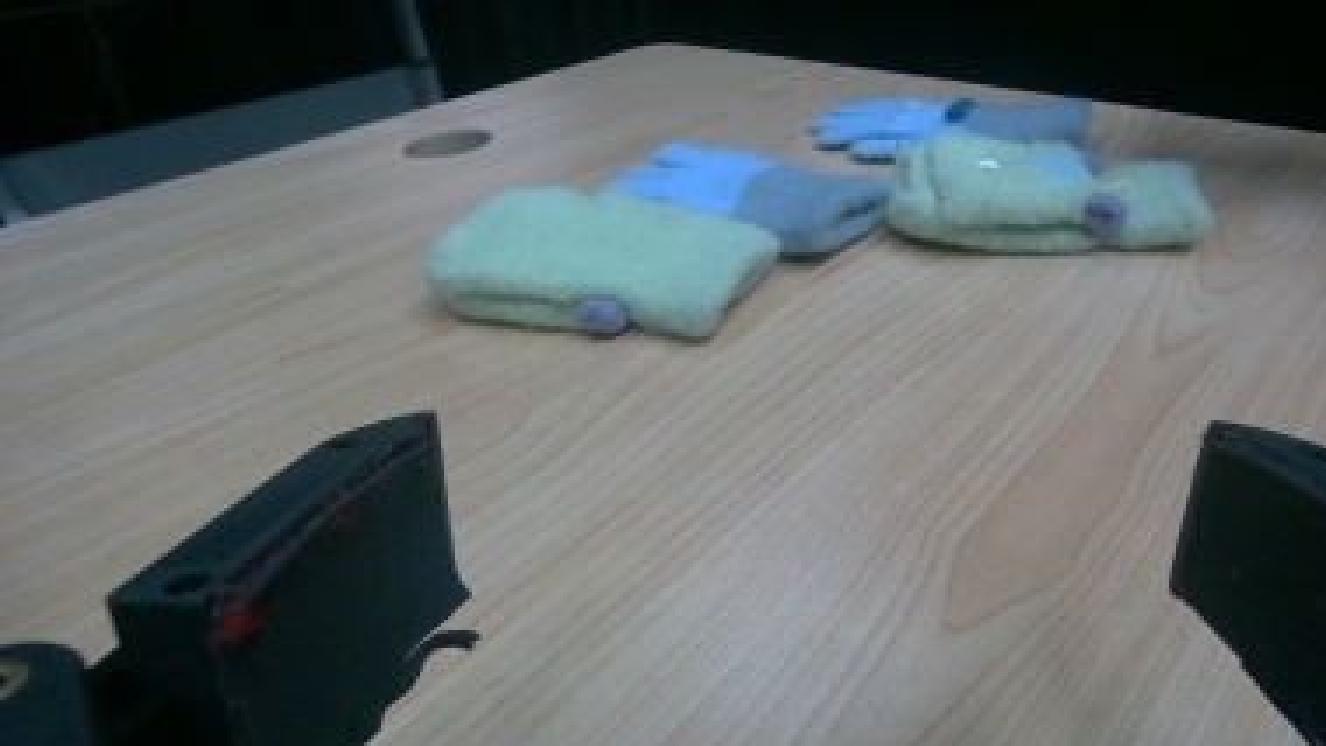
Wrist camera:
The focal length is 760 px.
1. Give the true size of the fuzzy pale green glove at pixel [991, 194] along its longest axis. (in inches) Round it.
4
2. If you measured straight from the fuzzy pale green glove at pixel [991, 194] to the green mitten at pixel [565, 257] with a ruler, what would you get in inches? Round it.
6
